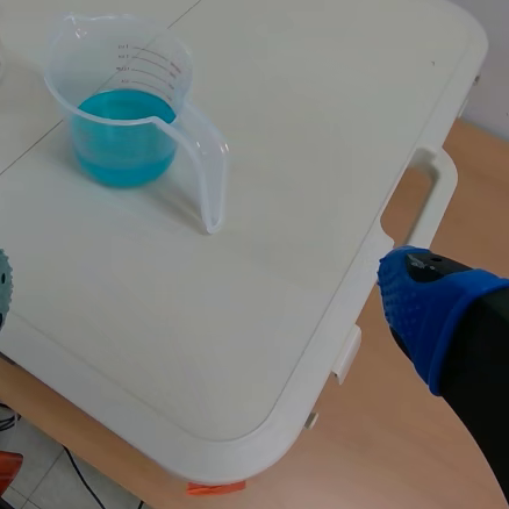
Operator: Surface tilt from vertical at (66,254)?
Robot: about 90 degrees
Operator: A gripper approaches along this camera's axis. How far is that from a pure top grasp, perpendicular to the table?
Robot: about 28 degrees
